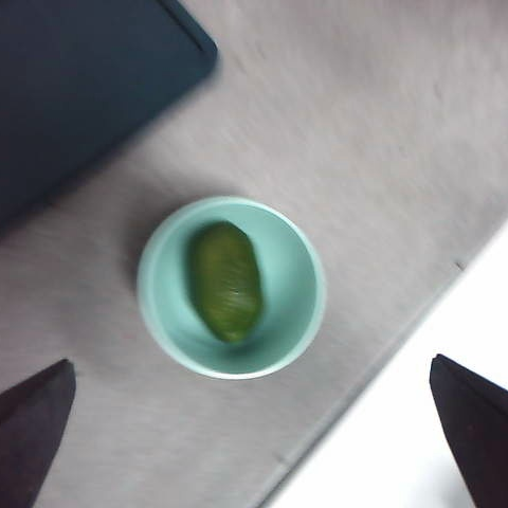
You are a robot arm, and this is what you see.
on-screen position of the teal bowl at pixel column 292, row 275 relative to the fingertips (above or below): above
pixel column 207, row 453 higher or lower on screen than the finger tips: lower
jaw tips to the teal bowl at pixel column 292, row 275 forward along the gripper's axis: 222 millimeters
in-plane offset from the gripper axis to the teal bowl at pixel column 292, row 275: 27 millimeters right, 68 millimeters down
